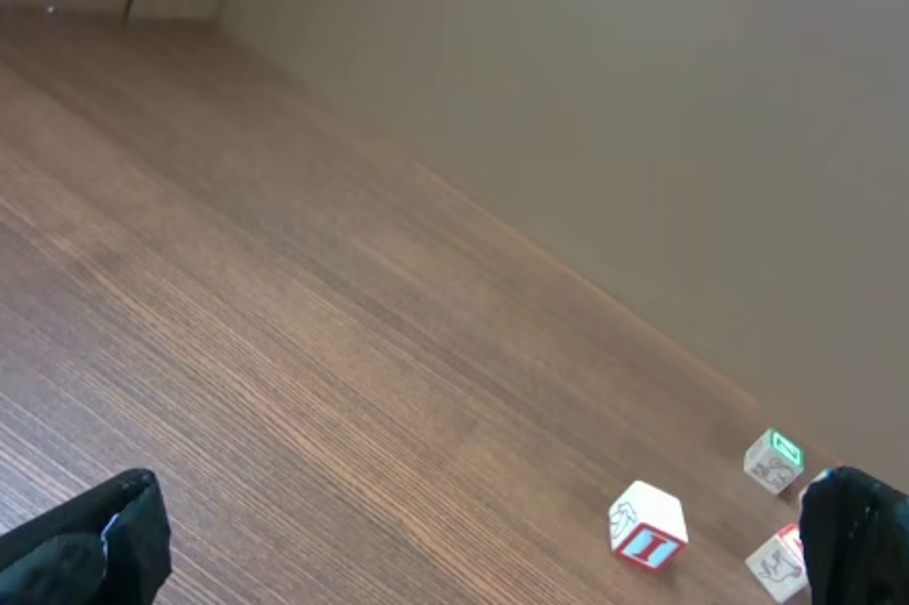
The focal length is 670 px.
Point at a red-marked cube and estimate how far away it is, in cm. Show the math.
Position in the image: (647, 525)
Endpoints: (609, 508), (685, 546)
Span in pixels = √((685 - 609)² + (546 - 508)²) = 85 px
Actual span ≈ 4.5 cm
Distance from the camera = focal length · actual span / span in pixels = 670 · 4.5 / 85 = 35.5 cm
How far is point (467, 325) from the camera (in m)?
0.47
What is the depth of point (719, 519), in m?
0.44
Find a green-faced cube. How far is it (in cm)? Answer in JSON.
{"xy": [775, 455], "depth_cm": 49.2}
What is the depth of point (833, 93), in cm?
53.2
